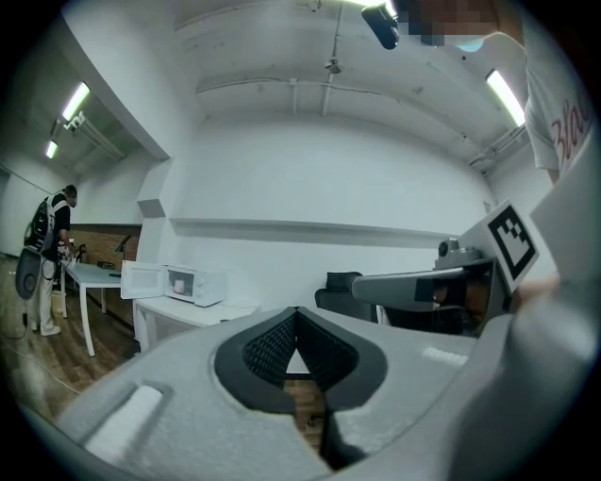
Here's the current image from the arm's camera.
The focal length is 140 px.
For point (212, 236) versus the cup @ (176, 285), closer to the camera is the cup @ (176, 285).
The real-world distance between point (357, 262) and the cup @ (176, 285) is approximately 5.2 feet.
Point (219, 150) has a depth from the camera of 4.4 feet.
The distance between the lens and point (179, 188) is 4.0 feet.
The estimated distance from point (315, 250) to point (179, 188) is 5.3 feet.
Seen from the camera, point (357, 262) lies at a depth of 4.3 feet.
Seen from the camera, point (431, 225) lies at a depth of 4.2 feet.
